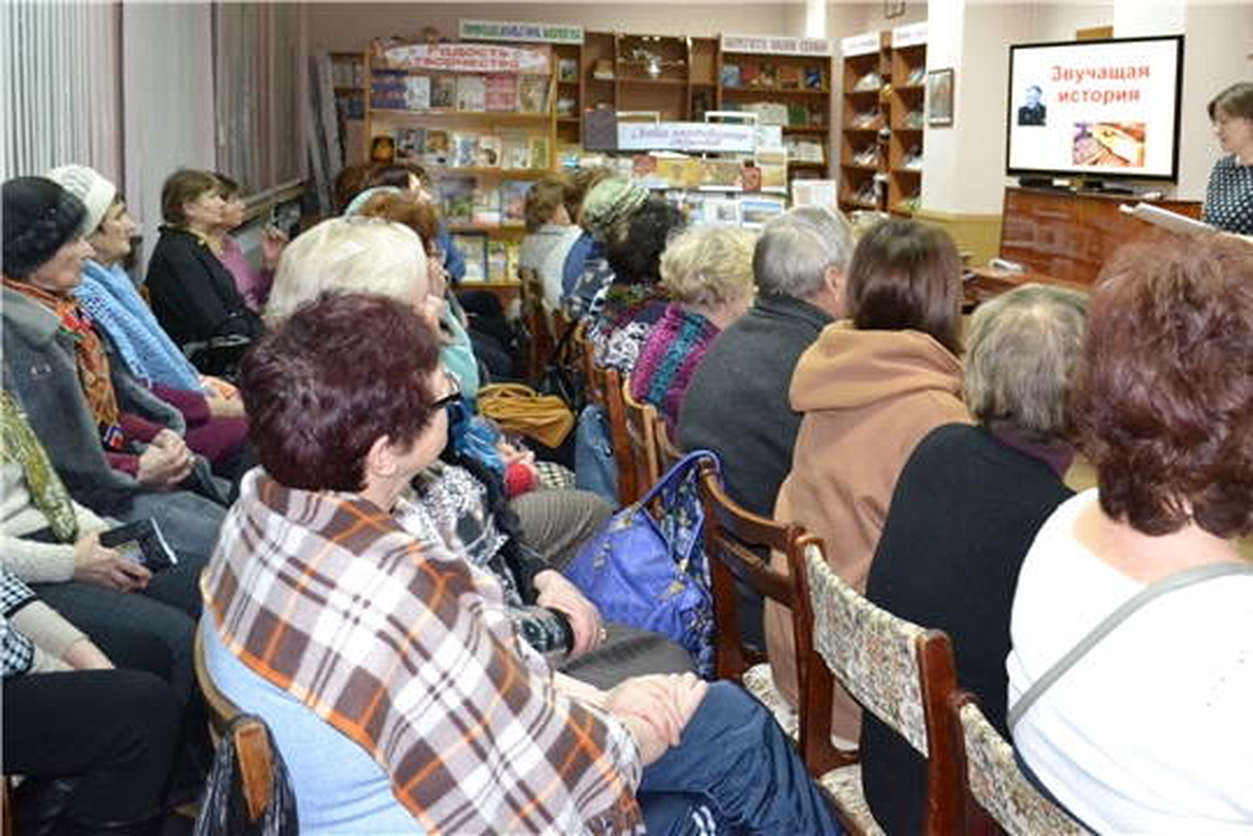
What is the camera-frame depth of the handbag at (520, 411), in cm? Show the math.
Edges: (479, 393), (572, 429)
True size across the view ~ 30.9 cm
Size in the image = sqrt((572 - 479)**2 + (429 - 393)**2) = 100 px
Focal length ~ 1280 px
Distance = focal length * true size / size in the image = 1280 * 30.9 / 100 = 395.5 cm
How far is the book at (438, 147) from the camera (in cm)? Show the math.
Edges: (439, 129), (439, 165)
True size across the view ~ 25.0 cm
Size in the image = 165 - 129 = 36 px
Distance = focal length * true size / size in the image = 1280 * 25.0 / 36 = 888.9 cm
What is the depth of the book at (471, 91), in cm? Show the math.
Edges: (471, 75), (471, 111)
True size across the view ~ 24.8 cm
Size in the image = 111 - 75 = 36 px
Distance = focal length * true size / size in the image = 1280 * 24.8 / 36 = 881.8 cm
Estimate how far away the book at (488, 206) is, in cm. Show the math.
Edges: (485, 188), (485, 225)
True size across the view ~ 25.7 cm
Size in the image = 225 - 188 = 37 px
Distance = focal length * true size / size in the image = 1280 * 25.7 / 37 = 889.1 cm
